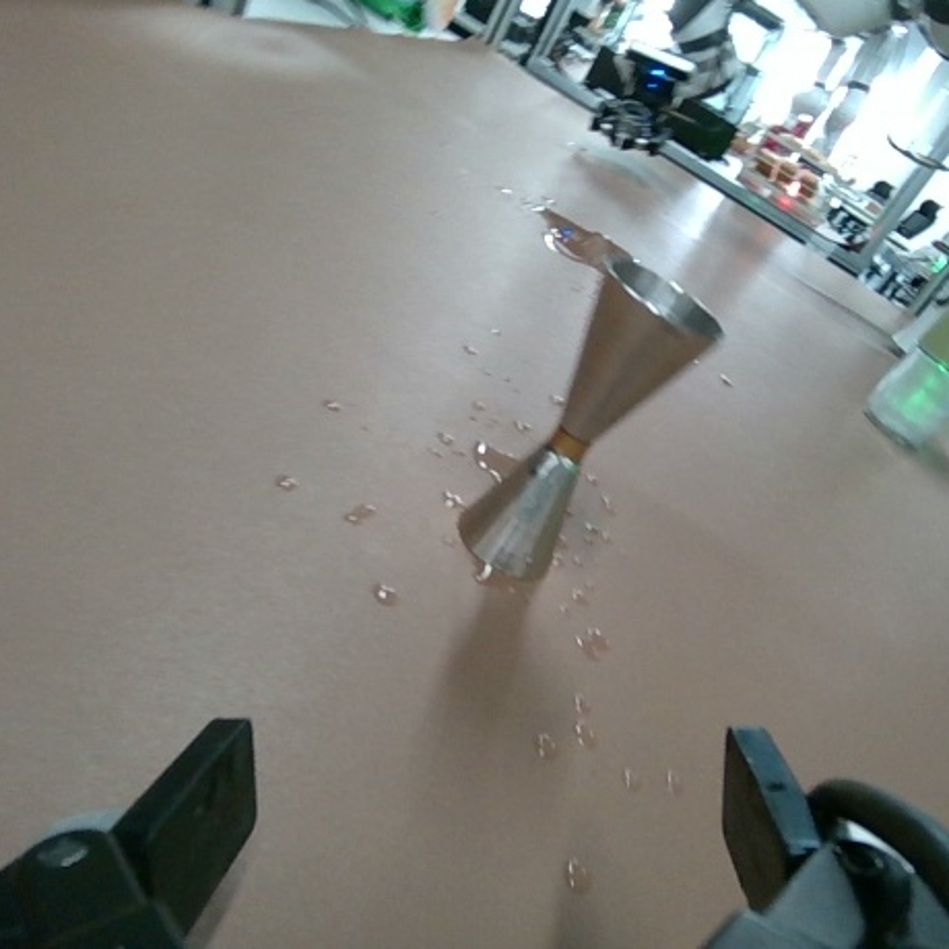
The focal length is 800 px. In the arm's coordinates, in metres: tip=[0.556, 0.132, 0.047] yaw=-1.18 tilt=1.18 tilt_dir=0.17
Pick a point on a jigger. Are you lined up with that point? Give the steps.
Jigger: at (576, 423)
Going straight down, the gripper lands at: (398, 892)
Offset right in the image ≈ 0.019 m
Offset up in the image ≈ 0.141 m
Image right, in the arm's axes = (cos(yaw), sin(yaw)) = (cos(-1.18), sin(-1.18)) = (0.381, -0.925)
Image up, in the arm's axes = (-sin(yaw), cos(yaw)) = (0.925, 0.381)
Move = offset right * image right + offset up * image up = 0.019 * (0.381, -0.925) + 0.141 * (0.925, 0.381) = (0.138, 0.036) m
Target = tip + move = (0.556, 0.132) + (0.138, 0.036) = (0.694, 0.168) m
Length of the move = sqrt(0.138^2 + 0.036^2) = 0.143 m
Lined up (within 0.02 m)? 0.143 >= 0.02, so no
